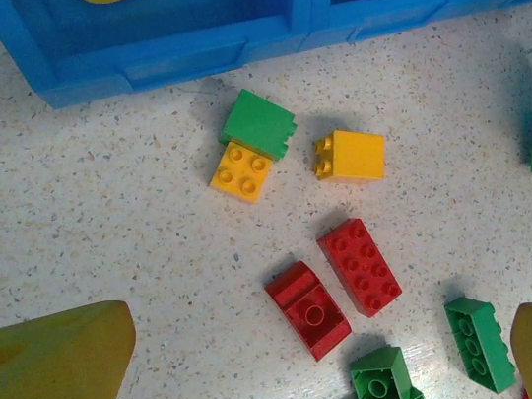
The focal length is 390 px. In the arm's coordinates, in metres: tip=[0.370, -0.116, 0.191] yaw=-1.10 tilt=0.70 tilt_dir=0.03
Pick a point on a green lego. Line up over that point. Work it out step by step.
Green lego: at (483, 350)
Where the gripper would land: (232, 270)
Offset right in the image ≈ 0.179 m
Offset up in the image ≈ -0.059 m
Image right, in the arm's axes = (cos(yaw), sin(yaw)) = (cos(-1.10), sin(-1.10)) = (0.454, -0.891)
Image up, in the arm's axes = (-sin(yaw), cos(yaw)) = (0.891, 0.454)
Move = offset right · image right + offset up · image up = 0.179 · (0.454, -0.891) + (-0.059) · (0.891, 0.454) = (0.029, -0.186) m
New position = tip + move = (0.370, -0.116) + (0.029, -0.186) = (0.399, -0.302) m
Distance to move = √(0.029² + (-0.186)²) = 0.188 m
Lined up before the move (within 0.02 m)? 0.188 ≥ 0.02, so no
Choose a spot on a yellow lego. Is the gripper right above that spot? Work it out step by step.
Yellow lego: at (351, 158)
Where the gripper would land: (232, 270)
Offset right in the image ≈ 0.073 m
Offset up in the image ≈ 0.076 m
Image right, in the arm's axes = (cos(yaw), sin(yaw)) = (cos(-1.10), sin(-1.10)) = (0.454, -0.891)
Image up, in the arm's axes = (-sin(yaw), cos(yaw)) = (0.891, 0.454)
Move = offset right · image right + offset up · image up = 0.073 · (0.454, -0.891) + 0.076 · (0.891, 0.454) = (0.101, -0.031) m
New position = tip + move = (0.370, -0.116) + (0.101, -0.031) = (0.471, -0.147) m
Distance to move = √(0.101² + (-0.031)²) = 0.106 m
Lined up (within 0.02 m)? 0.106 ≥ 0.02, so no
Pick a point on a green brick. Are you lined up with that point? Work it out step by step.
Green brick: at (379, 374)
Where the gripper would land: (232, 270)
Offset right in the image ≈ 0.102 m
Offset up in the image ≈ -0.072 m
Image right, in the arm's axes = (cos(yaw), sin(yaw)) = (cos(-1.10), sin(-1.10)) = (0.454, -0.891)
Image up, in the arm's axes = (-sin(yaw), cos(yaw)) = (0.891, 0.454)
Move = offset right · image right + offset up · image up = 0.102 · (0.454, -0.891) + (-0.072) · (0.891, 0.454) = (-0.018, -0.124) m
New position = tip + move = (0.370, -0.116) + (-0.018, -0.124) = (0.352, -0.240) m
Distance to move = √((-0.018)² + (-0.124)²) = 0.125 m
Lined up (within 0.02 m)? 0.125 ≥ 0.02, so no
